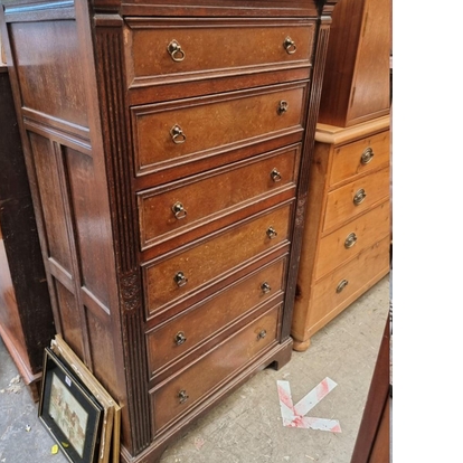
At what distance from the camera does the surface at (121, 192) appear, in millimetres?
It's about 1397mm away.

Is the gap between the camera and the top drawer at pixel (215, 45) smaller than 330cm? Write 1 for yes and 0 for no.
1

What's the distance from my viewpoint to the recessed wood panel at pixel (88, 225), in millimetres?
Looks like 1528mm.

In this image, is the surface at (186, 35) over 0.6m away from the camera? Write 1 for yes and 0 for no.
1

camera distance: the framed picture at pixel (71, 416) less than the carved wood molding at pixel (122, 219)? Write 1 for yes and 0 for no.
0

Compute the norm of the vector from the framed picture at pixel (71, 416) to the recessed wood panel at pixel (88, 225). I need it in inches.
Roughly 29.1in.

